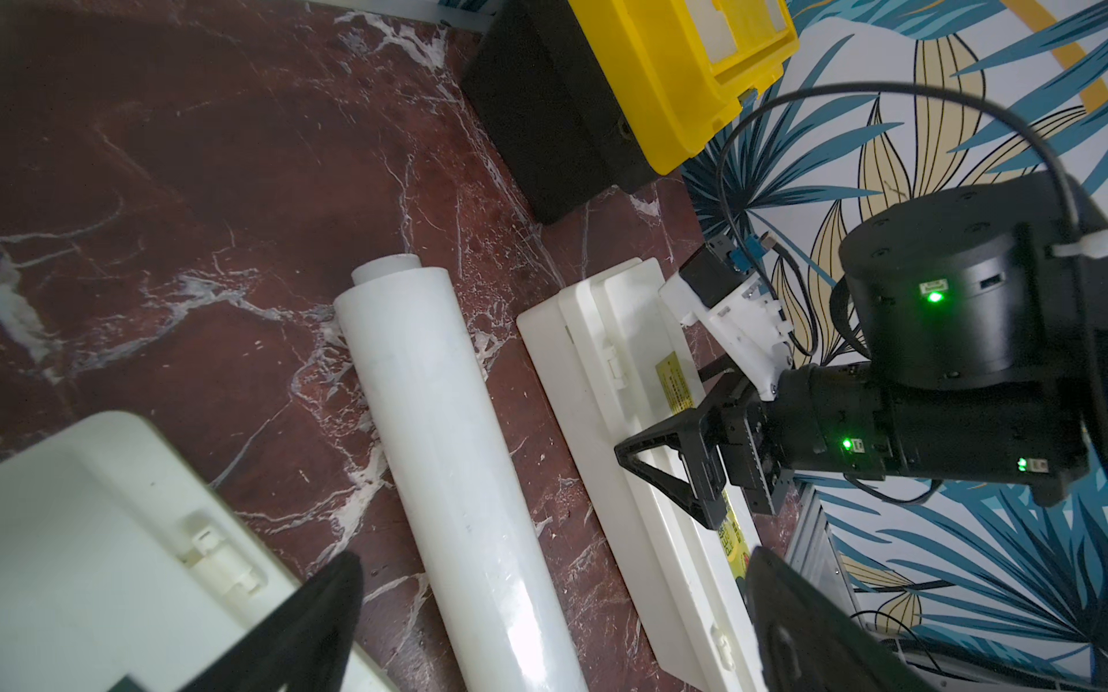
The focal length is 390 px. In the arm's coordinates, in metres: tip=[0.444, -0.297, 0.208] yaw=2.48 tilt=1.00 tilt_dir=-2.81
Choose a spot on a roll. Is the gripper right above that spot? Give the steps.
Roll: pixel (401, 323)
Going straight down, the gripper lands at: (349, 513)
Error right in the picture ≈ -0.003 m
Error up in the picture ≈ 0.093 m
Picture right, in the arm's axes = (cos(yaw), sin(yaw)) = (cos(2.48), sin(2.48)) = (-0.789, 0.614)
Picture up, in the arm's axes = (-sin(yaw), cos(yaw)) = (-0.614, -0.789)
Move = error right * picture right + error up * picture up = -0.003 * (-0.789, 0.614) + 0.093 * (-0.614, -0.789) = (-0.055, -0.075) m
New position = tip + move = (0.444, -0.297) + (-0.055, -0.075) = (0.389, -0.372) m
Distance to move = sqrt((-0.055)^2 + (-0.075)^2) = 0.093 m
Lined up (within 0.02 m)? 0.093 >= 0.02, so no
